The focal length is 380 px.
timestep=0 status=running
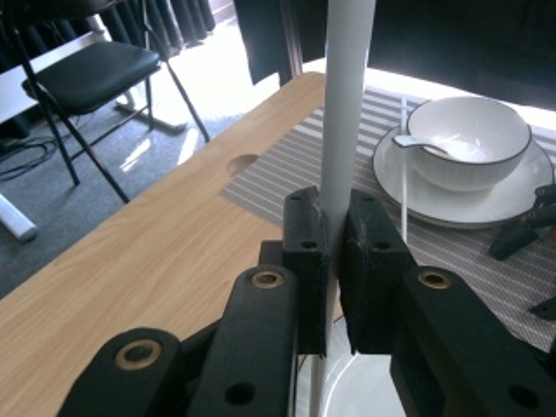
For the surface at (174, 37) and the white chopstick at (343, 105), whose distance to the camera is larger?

Between the white chopstick at (343, 105) and the surface at (174, 37), the one that lies farther from the camera is the surface at (174, 37).

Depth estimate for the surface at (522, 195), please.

The picture puts the surface at (522, 195) at a depth of 369 mm.

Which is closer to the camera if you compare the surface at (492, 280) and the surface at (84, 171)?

Of the surface at (492, 280) and the surface at (84, 171), the camera is closer to the surface at (492, 280).

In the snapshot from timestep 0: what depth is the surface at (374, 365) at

The surface at (374, 365) has a depth from the camera of 282 mm.

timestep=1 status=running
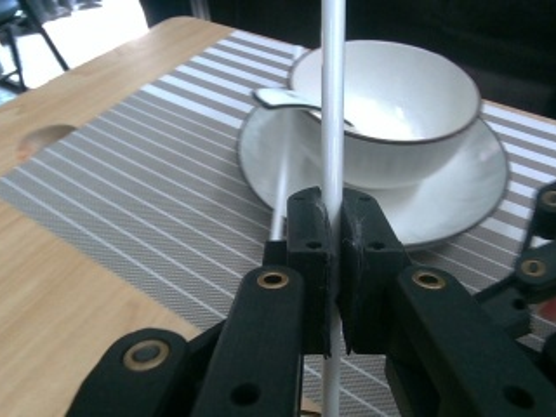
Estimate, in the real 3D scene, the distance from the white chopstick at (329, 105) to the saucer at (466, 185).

distance from the white chopstick at (329, 105) to the saucer at (466, 185) is roughly 197 mm

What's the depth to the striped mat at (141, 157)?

The striped mat at (141, 157) is at a depth of 296 mm.

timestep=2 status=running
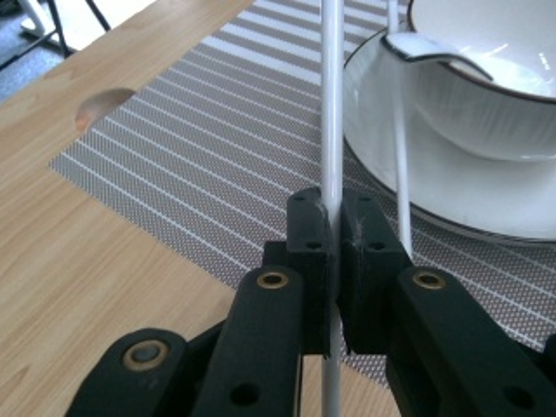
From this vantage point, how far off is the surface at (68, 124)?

The surface at (68, 124) sits 271 mm from the camera.

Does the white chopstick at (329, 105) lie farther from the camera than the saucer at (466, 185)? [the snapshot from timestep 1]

No

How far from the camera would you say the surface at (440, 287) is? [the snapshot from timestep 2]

In camera coordinates, the surface at (440, 287) has a depth of 67 mm.

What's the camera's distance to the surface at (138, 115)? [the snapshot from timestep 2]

Looking through the camera, the surface at (138, 115) is about 268 mm away.

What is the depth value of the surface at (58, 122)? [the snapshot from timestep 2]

The depth of the surface at (58, 122) is 274 mm.

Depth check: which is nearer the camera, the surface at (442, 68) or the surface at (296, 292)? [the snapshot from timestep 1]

Out of the surface at (442, 68) and the surface at (296, 292), closest to the camera is the surface at (296, 292).

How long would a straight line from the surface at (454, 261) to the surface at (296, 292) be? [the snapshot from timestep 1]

The actual distance between the surface at (454, 261) and the surface at (296, 292) is close to 191 mm.

